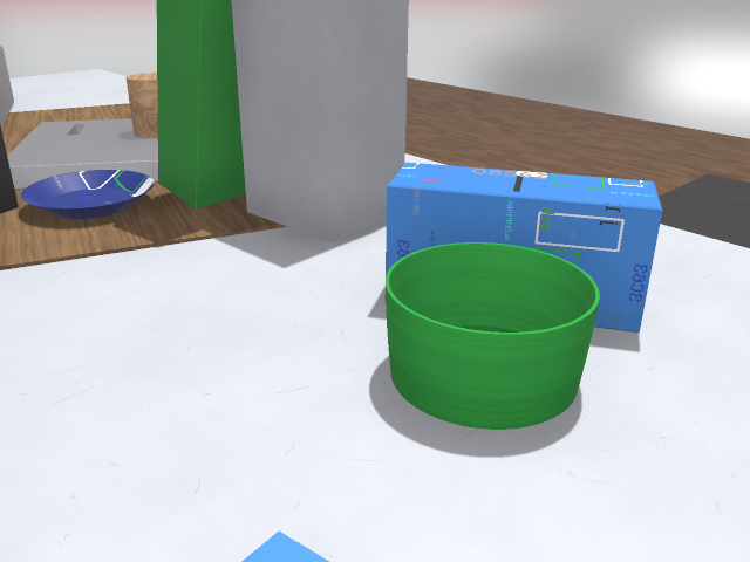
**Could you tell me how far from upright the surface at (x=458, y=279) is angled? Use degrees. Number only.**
3

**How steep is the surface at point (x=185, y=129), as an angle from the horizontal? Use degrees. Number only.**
90

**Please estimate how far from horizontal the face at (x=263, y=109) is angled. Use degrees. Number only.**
90

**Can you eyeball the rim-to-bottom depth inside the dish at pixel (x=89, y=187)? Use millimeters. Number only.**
10

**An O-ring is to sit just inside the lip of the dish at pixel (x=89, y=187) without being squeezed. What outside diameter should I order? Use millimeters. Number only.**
89

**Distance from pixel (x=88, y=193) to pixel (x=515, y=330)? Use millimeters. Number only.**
351

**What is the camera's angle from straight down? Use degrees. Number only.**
65

